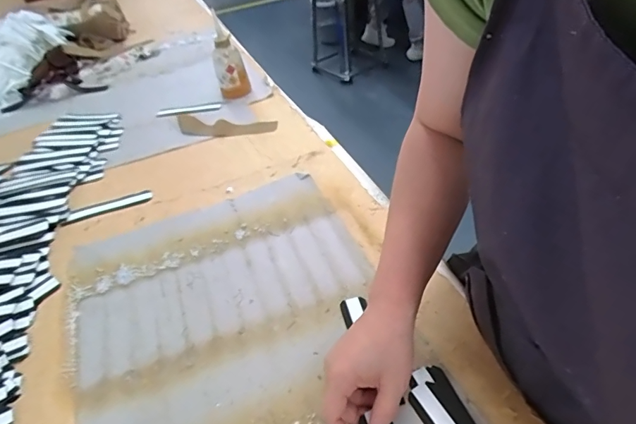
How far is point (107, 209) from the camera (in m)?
0.69
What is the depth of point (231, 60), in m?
0.88
